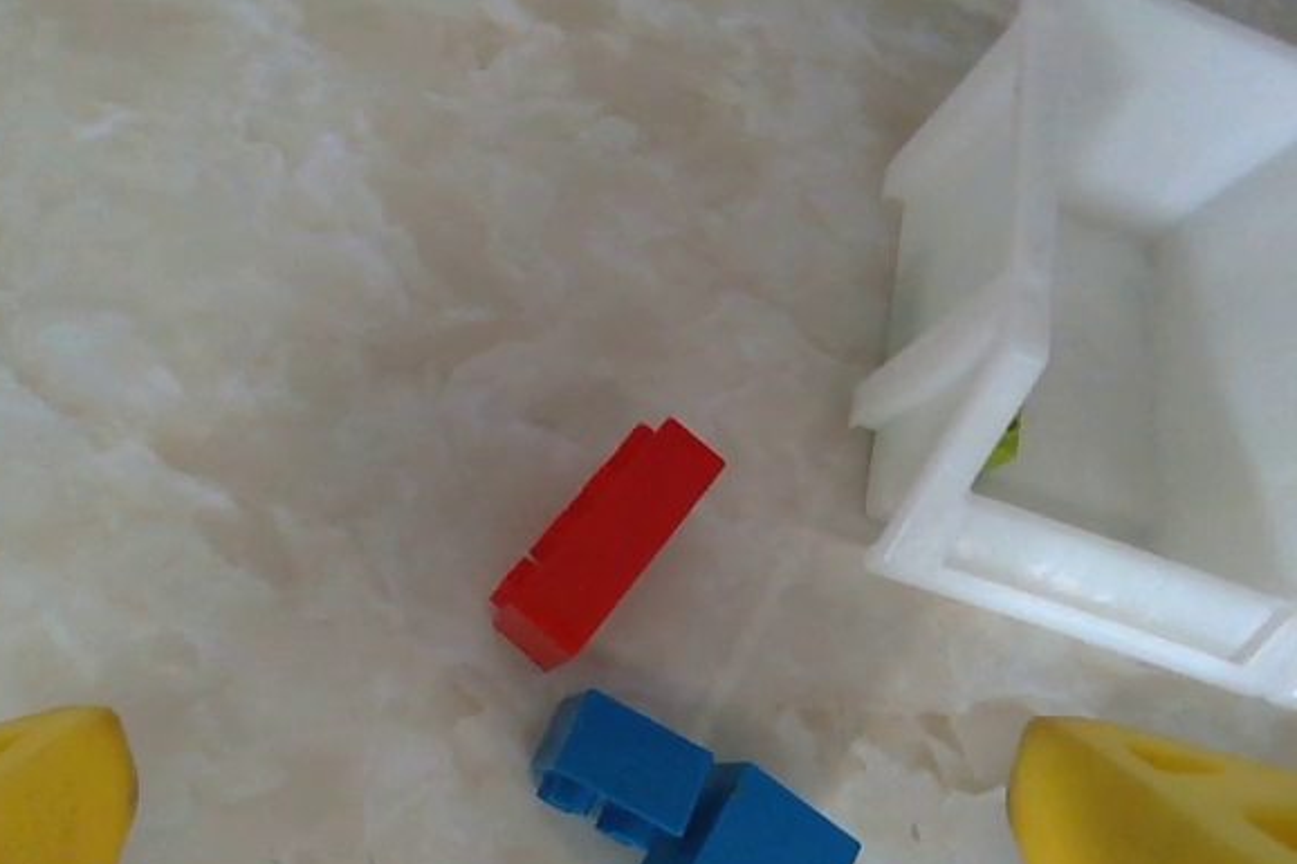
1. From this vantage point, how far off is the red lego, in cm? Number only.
20.9
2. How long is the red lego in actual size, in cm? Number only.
6.8
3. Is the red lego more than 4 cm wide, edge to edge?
No.
